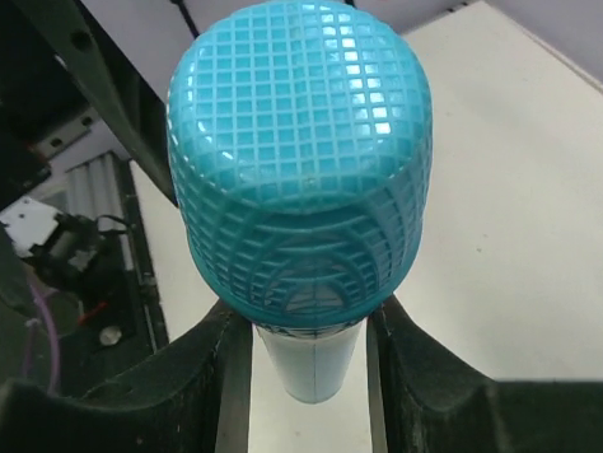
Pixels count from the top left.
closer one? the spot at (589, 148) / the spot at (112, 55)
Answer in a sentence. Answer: It's the spot at (112, 55).
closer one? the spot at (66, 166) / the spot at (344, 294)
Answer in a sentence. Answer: It's the spot at (344, 294).
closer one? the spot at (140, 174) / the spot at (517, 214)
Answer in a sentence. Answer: It's the spot at (517, 214).
